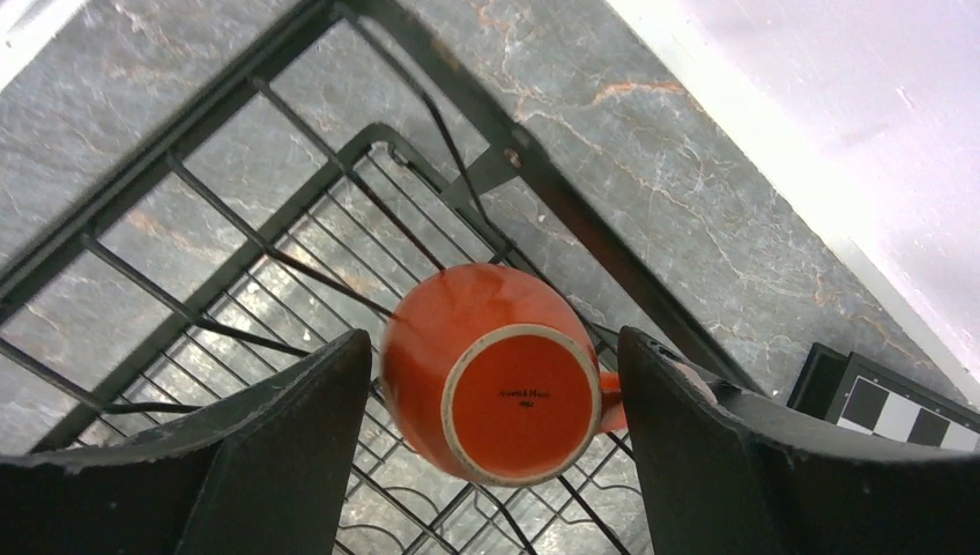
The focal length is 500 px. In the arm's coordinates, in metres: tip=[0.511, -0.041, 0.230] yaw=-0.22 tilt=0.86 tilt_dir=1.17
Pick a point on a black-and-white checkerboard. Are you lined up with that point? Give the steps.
Black-and-white checkerboard: pixel (883, 413)
Going straight down, the gripper lands at: (491, 341)
Offset right in the image ≈ 0.360 m
Offset up in the image ≈ -0.101 m
Image right, in the arm's axes = (cos(yaw), sin(yaw)) = (cos(-0.22), sin(-0.22)) = (0.976, -0.218)
Image up, in the arm's axes = (-sin(yaw), cos(yaw)) = (0.218, 0.976)
Move = offset right × image right + offset up × image up = 0.360 × (0.976, -0.218) + (-0.101) × (0.218, 0.976) = (0.329, -0.177) m
Target = tip + move = (0.511, -0.041) + (0.329, -0.177) = (0.840, -0.218) m
Distance to move = √(0.329² + (-0.177)²) = 0.374 m
Lined up (within 0.02 m)? 0.374 ≥ 0.02, so no
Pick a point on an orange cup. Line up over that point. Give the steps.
Orange cup: pixel (502, 398)
Going straight down, the gripper lands at: (491, 341)
Offset right in the image ≈ -0.005 m (measured in the arm's xy plane; from this camera angle, the point appears right of the landing spot)
Offset up in the image ≈ -0.007 m
Image right, in the arm's axes = (cos(yaw), sin(yaw)) = (cos(-0.22), sin(-0.22)) = (0.976, -0.218)
Image up, in the arm's axes = (-sin(yaw), cos(yaw)) = (0.218, 0.976)
Move = offset right × image right + offset up × image up = -0.005 × (0.976, -0.218) + (-0.007) × (0.218, 0.976) = (-0.006, -0.006) m
Target = tip + move = (0.511, -0.041) + (-0.006, -0.006) = (0.505, -0.047) m
Distance to move = √((-0.006)² + (-0.006)²) = 0.008 m
Already lined up (within 0.02 m)? 0.008 < 0.02, so yes
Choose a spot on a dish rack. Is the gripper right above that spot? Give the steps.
Dish rack: pixel (304, 263)
Going straight down, the gripper lands at: (491, 341)
Offset right in the image ≈ -0.086 m
Offset up in the image ≈ 0.023 m
Image right, in the arm's axes = (cos(yaw), sin(yaw)) = (cos(-0.22), sin(-0.22)) = (0.976, -0.218)
Image up, in the arm's axes = (-sin(yaw), cos(yaw)) = (0.218, 0.976)
Move = offset right × image right + offset up × image up = -0.086 × (0.976, -0.218) + 0.023 × (0.218, 0.976) = (-0.079, 0.041) m
Target = tip + move = (0.511, -0.041) + (-0.079, 0.041) = (0.432, 0.000) m
Distance to move = √((-0.079)² + 0.041²) = 0.089 m
Lined up (within 0.02 m)? 0.089 ≥ 0.02, so no
